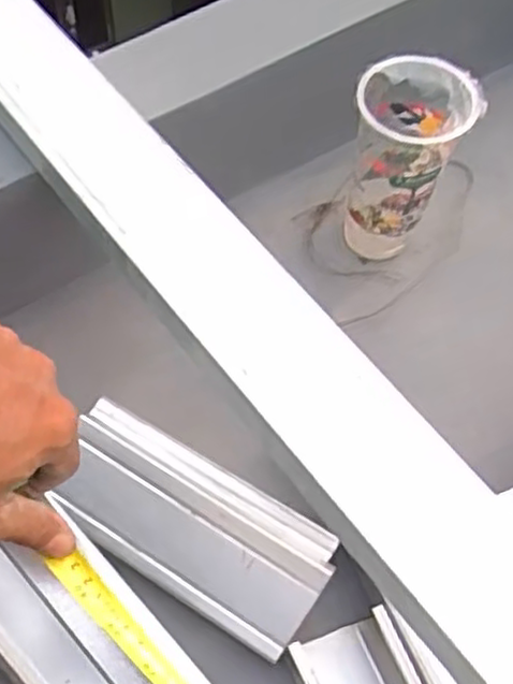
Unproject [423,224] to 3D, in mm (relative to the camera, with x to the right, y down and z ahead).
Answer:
(152, -105, 752)

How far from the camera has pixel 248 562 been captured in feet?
1.722

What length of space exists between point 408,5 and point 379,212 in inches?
7.36

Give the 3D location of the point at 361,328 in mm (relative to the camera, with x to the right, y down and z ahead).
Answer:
(90, -10, 690)

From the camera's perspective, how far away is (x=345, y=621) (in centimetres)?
55.1

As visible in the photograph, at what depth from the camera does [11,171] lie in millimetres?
589

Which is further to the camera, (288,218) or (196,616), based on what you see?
(288,218)

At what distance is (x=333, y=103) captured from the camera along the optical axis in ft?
2.437

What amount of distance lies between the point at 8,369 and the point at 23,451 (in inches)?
1.39

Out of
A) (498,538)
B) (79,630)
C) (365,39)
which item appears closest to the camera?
(79,630)

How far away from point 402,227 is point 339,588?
32.1 cm

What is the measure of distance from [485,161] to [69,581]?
614 mm

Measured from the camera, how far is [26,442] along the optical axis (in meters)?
0.310

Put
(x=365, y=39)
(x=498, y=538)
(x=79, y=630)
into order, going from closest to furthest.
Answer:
(x=79, y=630) < (x=498, y=538) < (x=365, y=39)

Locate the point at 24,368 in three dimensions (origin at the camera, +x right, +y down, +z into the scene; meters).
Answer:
(-0.100, 0.012, 0.329)

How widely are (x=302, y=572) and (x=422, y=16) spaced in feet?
1.711

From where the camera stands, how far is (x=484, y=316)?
0.765 m

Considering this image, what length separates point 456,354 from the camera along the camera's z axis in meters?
0.749

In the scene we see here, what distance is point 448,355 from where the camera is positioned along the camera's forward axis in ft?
2.444

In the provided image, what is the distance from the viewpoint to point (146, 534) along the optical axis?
54.7 cm

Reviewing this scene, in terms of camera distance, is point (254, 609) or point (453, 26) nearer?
point (254, 609)

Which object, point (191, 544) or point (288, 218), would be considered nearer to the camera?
point (191, 544)

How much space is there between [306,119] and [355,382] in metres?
0.353
